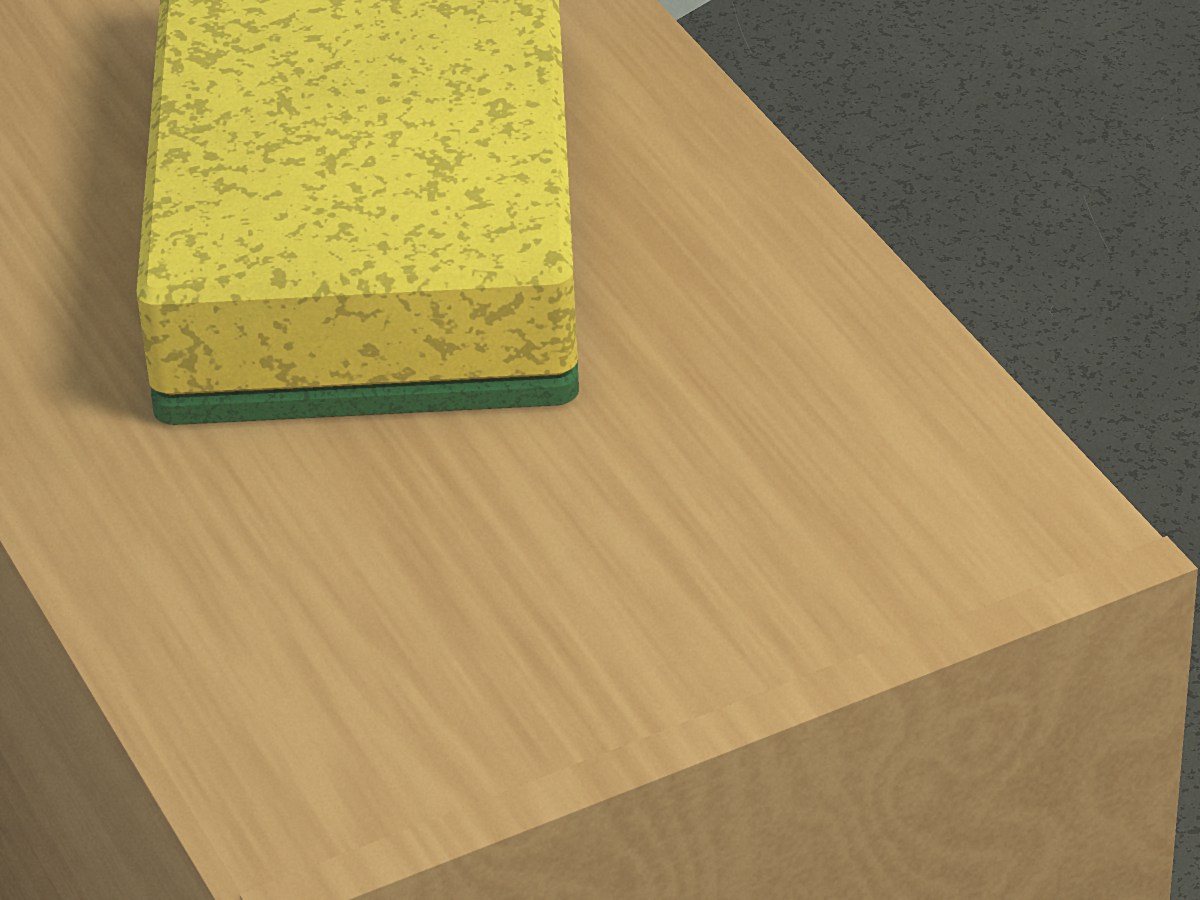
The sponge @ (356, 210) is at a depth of 684 mm.
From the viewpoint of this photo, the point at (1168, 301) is 1331 mm away.
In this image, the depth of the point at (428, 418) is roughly 687 mm.
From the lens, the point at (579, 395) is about 690 mm away.
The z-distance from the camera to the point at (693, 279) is 714 mm.
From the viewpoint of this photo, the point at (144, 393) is 695 mm away.
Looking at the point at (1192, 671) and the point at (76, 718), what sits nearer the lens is the point at (76, 718).
